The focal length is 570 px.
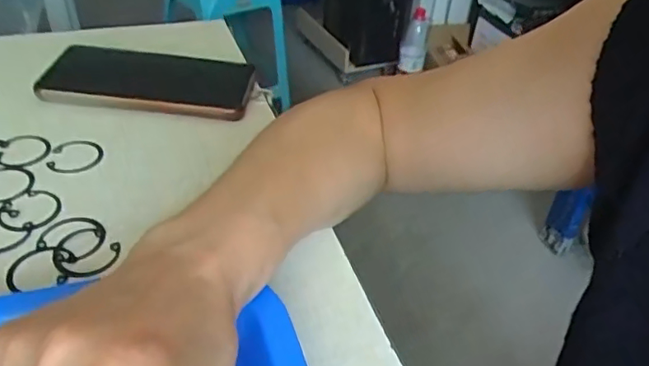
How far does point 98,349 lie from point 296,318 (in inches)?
5.76

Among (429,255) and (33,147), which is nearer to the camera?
(33,147)

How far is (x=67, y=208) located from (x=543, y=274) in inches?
45.30

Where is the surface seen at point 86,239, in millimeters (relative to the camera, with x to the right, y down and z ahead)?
(-138, 33, 327)

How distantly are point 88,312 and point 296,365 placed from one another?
9.6 cm

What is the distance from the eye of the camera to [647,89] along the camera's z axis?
0.722 ft

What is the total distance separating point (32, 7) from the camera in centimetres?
64.4

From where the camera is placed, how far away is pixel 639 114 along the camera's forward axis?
22.3 centimetres

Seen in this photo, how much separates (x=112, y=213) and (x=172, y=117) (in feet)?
0.343

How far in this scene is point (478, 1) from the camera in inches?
71.62

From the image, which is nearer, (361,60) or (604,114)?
(604,114)

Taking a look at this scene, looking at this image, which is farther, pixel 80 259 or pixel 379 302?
pixel 379 302

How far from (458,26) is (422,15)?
19.7cm

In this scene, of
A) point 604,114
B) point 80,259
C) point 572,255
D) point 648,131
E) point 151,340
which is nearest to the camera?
point 151,340

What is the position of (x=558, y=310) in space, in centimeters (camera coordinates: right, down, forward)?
(52.6, 28.5, 126.9)

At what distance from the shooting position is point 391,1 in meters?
1.827

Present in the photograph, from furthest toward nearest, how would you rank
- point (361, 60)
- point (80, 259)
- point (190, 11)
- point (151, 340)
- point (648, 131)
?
point (361, 60) → point (190, 11) → point (80, 259) → point (648, 131) → point (151, 340)

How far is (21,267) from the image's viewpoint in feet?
1.020

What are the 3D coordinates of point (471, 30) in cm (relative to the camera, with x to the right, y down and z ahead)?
(49.6, -51.6, 191.0)

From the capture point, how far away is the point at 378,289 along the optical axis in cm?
120.0

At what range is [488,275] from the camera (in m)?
1.270

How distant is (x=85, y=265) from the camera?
31.5 centimetres

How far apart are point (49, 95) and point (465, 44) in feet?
5.508
